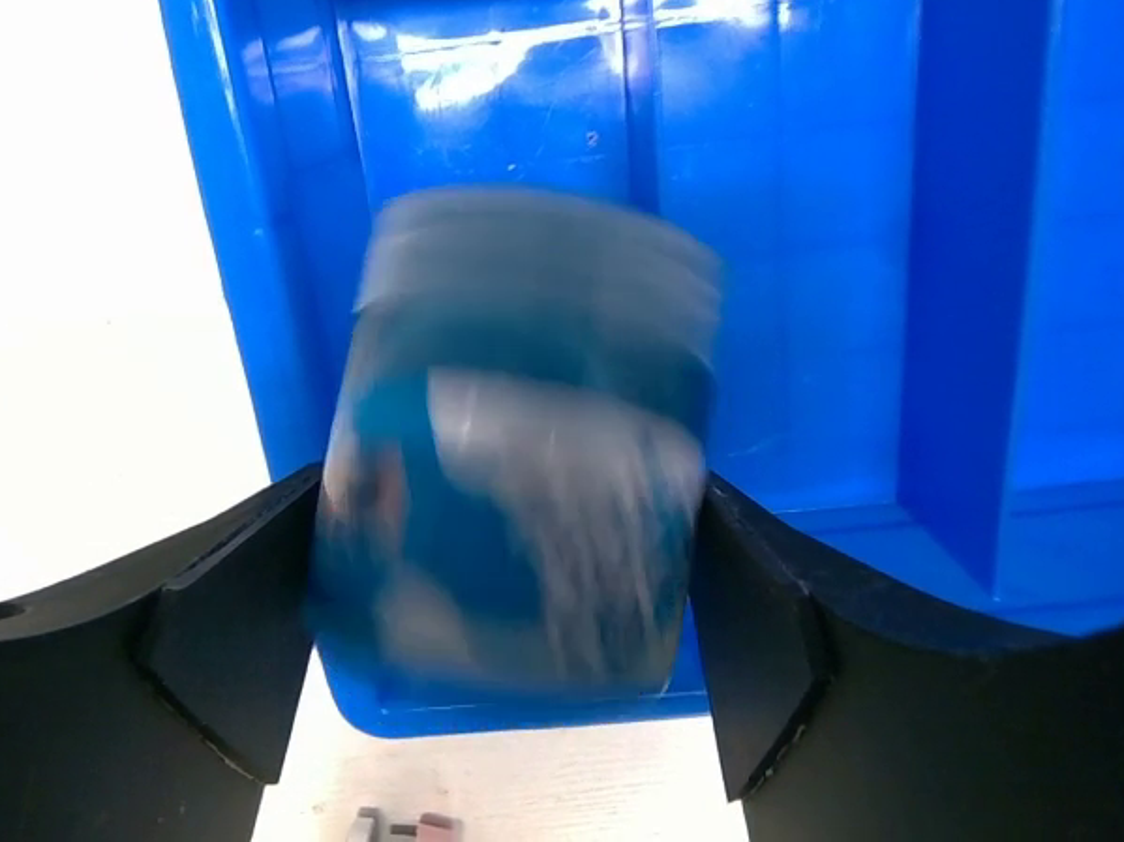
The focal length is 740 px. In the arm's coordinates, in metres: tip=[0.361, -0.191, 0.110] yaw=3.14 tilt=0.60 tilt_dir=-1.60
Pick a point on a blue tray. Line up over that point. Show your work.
Blue tray: pixel (899, 130)
Where the gripper would land: (507, 481)
Gap right in the picture ≈ 0.113 m
Gap up in the picture ≈ 0.073 m
Picture right, in the arm's axes = (cos(yaw), sin(yaw)) = (cos(3.14), sin(3.14)) = (-1.000, 0.002)
Picture up, in the arm's axes = (-sin(yaw), cos(yaw)) = (-0.002, -1.000)
Move = gap right · picture right + gap up · picture up = 0.113 · (-1.000, 0.002) + 0.073 · (-0.002, -1.000) = (-0.113, -0.073) m
Goal = tip + move = (0.361, -0.191) + (-0.113, -0.073) = (0.248, -0.264) m
Length of the move = √((-0.113)² + (-0.073)²) = 0.135 m
Lined up before the move (within 0.02 m)? 0.135 ≥ 0.02, so no
